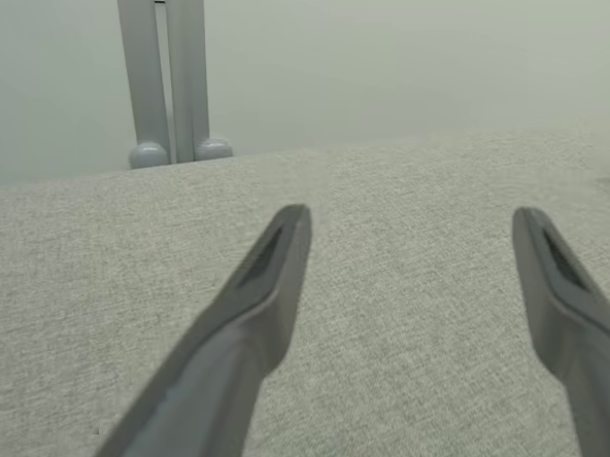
With the spot at (247, 360) set to zero depth, the spot at (508, 453) sits at 7.2 cm.
The z-distance from the camera to the spot at (435, 60) is 67.3 cm.
The spot at (190, 8) appears at a camera distance of 53.8 cm.
The camera is separated from the spot at (429, 204) by 27.2 cm.
